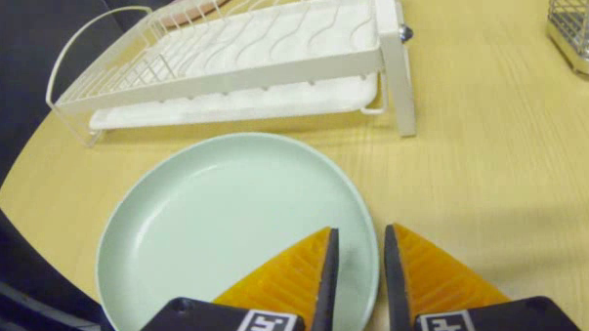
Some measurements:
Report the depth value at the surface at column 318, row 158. 0.19 meters
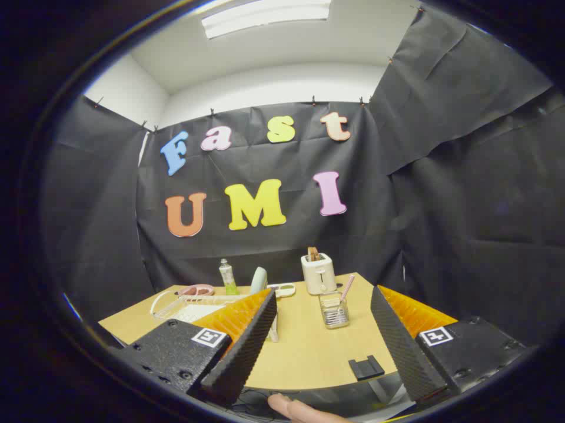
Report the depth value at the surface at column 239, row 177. 1.14 meters
